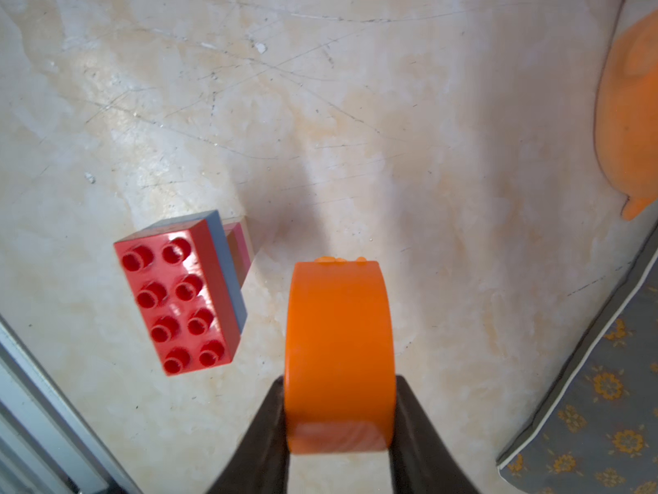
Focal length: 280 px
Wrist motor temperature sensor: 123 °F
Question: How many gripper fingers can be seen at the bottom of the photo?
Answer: Two

Question: Could you check which is nearer to the camera, point column 298, row 205 or the red studded brick located at column 177, row 294?
Answer: The red studded brick located at column 177, row 294

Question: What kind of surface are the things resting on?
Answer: A scratched, cream-coloured, marbled surface

Question: Does point column 404, row 336 lie farther from the camera than point column 59, row 39?
Answer: Yes

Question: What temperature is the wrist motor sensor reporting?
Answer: The wrist motor sensor reports 123 °F.

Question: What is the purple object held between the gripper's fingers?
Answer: The held object is orange, not purple

Question: So how far away from us is point column 8, row 320 in this picture? [cm] Spell it out.
Answer: Twenty-one centimetres

